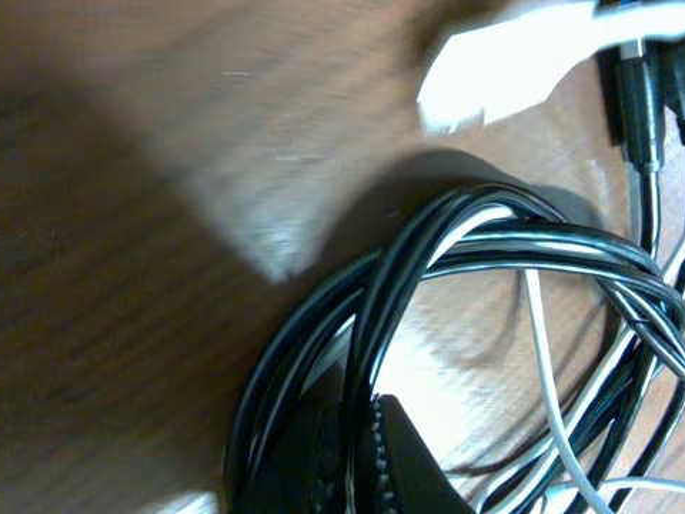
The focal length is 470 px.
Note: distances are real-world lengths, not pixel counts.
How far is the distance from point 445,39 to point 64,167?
69 mm

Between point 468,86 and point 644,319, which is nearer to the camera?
point 468,86

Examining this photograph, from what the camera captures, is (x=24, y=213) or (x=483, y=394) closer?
(x=24, y=213)

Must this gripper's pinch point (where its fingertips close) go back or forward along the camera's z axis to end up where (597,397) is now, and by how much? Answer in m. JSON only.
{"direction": "forward", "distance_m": 0.041}

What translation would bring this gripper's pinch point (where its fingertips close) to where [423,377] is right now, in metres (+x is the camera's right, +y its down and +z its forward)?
(0.018, -0.006, 0.012)

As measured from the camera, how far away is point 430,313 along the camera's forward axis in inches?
3.97

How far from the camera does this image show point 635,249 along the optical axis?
0.365 ft

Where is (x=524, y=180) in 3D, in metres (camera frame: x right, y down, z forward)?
(0.043, -0.018, 0.109)

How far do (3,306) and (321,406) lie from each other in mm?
54

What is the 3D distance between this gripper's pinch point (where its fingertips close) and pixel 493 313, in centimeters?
4.4

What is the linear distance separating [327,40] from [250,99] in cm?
1.7

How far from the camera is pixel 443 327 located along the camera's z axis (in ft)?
0.34

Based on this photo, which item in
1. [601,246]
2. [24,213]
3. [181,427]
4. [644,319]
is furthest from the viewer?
[644,319]

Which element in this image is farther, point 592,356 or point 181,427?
point 592,356

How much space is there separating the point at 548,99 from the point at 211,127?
0.254ft

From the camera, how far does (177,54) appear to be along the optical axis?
0.218 ft

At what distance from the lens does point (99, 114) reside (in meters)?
0.06

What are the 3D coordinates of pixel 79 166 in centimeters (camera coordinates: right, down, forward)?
(-3.6, -1.3, 6.4)

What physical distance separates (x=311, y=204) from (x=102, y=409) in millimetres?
48

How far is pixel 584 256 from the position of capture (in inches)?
4.18

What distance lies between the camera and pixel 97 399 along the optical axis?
75 millimetres

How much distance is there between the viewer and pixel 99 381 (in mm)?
74

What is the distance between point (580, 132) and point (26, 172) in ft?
0.38

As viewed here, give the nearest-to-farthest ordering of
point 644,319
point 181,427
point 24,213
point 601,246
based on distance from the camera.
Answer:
point 24,213
point 181,427
point 601,246
point 644,319

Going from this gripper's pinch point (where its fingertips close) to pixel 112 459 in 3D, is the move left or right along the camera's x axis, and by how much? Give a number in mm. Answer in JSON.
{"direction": "left", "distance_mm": 40}

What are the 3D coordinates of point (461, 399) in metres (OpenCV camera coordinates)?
(0.030, 0.036, 0.116)

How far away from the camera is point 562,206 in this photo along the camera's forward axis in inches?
4.69
